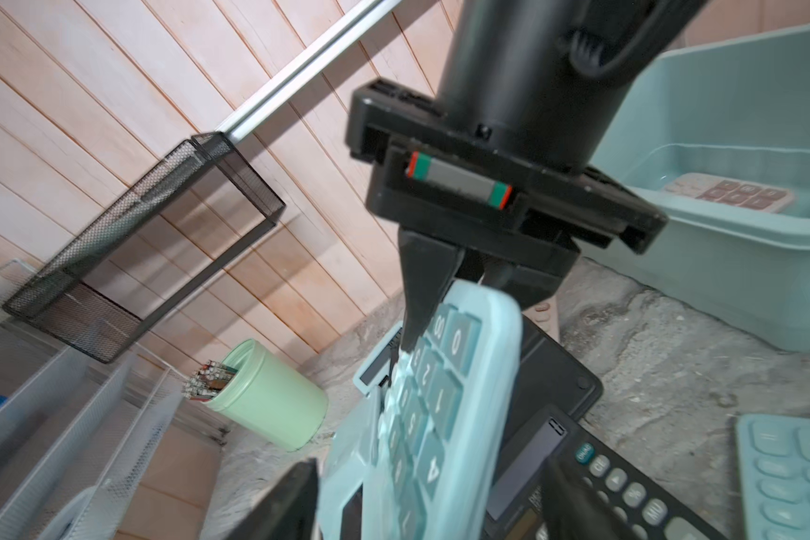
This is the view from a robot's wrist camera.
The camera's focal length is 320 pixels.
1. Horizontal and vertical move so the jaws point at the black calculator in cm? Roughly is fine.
right 15 / down 13
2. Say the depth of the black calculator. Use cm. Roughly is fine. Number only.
21
